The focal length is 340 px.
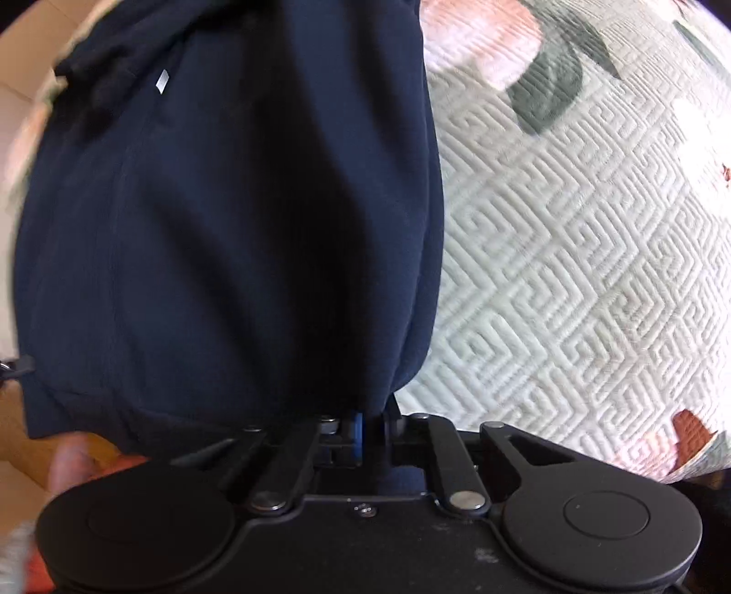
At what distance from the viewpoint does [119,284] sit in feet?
0.55

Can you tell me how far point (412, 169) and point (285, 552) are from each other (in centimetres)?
15.5

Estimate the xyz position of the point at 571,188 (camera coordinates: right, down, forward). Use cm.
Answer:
(13.3, -8.6, 18.4)

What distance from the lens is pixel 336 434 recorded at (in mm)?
98

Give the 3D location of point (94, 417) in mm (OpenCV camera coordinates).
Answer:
(-170, 61, 151)

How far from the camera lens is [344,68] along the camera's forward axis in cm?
15.6

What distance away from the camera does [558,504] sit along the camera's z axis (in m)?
0.05

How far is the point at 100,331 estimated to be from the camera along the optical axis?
0.16 metres

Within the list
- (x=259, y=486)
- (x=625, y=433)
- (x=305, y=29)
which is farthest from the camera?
(x=625, y=433)

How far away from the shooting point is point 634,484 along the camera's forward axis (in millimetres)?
49

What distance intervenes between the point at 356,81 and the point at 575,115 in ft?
0.53

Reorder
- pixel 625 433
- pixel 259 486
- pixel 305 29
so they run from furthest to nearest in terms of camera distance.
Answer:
pixel 625 433 → pixel 305 29 → pixel 259 486

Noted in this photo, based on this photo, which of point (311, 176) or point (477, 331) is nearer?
point (311, 176)

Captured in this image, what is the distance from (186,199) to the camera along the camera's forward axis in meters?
0.17

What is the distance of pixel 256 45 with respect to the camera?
16.7 centimetres

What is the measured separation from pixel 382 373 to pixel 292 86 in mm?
161

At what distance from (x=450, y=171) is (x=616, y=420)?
0.657 ft

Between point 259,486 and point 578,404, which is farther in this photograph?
point 578,404

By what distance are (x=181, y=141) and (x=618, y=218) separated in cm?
29.7

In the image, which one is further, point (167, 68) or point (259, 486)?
point (167, 68)

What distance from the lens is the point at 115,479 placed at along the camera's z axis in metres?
0.05

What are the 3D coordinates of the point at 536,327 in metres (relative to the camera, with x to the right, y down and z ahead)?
(0.100, 0.005, 0.188)

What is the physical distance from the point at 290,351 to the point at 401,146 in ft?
0.37
